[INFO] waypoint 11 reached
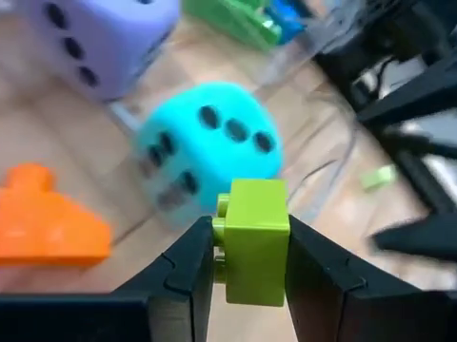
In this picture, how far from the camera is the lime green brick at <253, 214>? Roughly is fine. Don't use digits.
nine centimetres
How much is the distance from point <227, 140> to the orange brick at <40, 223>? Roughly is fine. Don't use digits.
twelve centimetres
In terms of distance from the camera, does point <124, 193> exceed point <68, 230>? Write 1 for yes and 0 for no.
1
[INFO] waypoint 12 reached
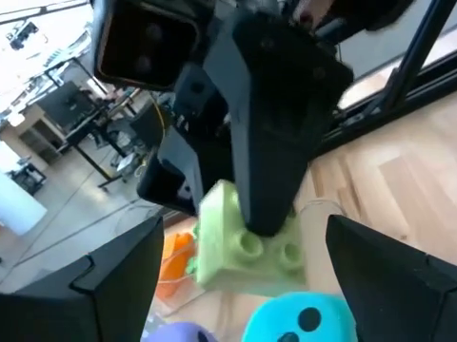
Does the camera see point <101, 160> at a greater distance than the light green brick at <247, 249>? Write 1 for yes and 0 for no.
1
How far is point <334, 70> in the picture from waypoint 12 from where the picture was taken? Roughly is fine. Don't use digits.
twelve centimetres
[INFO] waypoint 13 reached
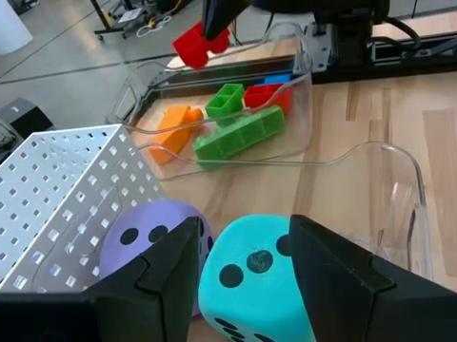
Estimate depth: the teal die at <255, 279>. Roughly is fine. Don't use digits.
twenty centimetres
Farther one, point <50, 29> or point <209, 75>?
point <50, 29>
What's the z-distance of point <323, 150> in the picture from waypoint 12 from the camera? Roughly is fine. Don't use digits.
forty-nine centimetres
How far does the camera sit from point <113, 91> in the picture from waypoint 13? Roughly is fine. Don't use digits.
three hundred centimetres
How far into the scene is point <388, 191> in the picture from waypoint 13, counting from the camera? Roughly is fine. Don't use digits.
thirty-one centimetres
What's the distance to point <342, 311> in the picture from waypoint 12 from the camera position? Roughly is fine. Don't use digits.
twenty centimetres
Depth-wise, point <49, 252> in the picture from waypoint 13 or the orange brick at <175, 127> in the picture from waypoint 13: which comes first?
point <49, 252> in the picture from waypoint 13
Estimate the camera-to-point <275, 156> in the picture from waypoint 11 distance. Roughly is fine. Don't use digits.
twenty-two centimetres
